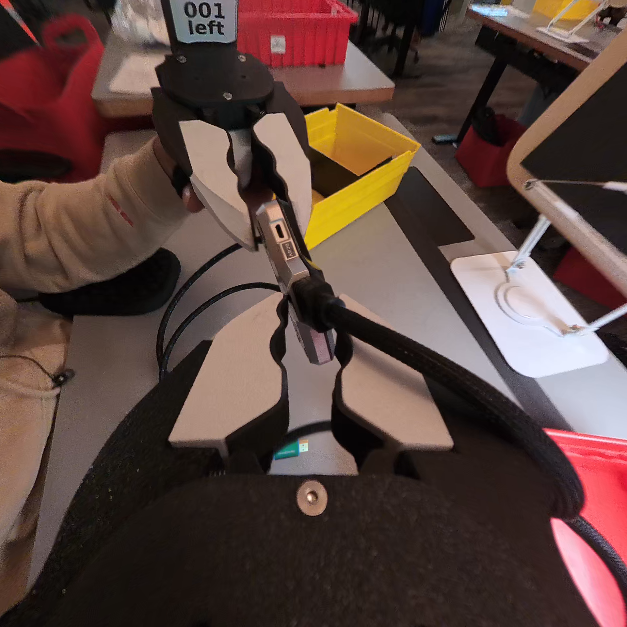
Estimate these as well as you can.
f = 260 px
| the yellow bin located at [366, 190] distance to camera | 461 mm |
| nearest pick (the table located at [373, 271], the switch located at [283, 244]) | the switch |
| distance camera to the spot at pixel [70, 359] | 343 mm |
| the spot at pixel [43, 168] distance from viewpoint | 605 mm |
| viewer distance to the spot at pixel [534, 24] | 1423 mm |
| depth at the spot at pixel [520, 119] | 1870 mm |
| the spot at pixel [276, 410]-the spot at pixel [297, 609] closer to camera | the spot at pixel [297, 609] |
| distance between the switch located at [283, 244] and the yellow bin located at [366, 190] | 395 mm |
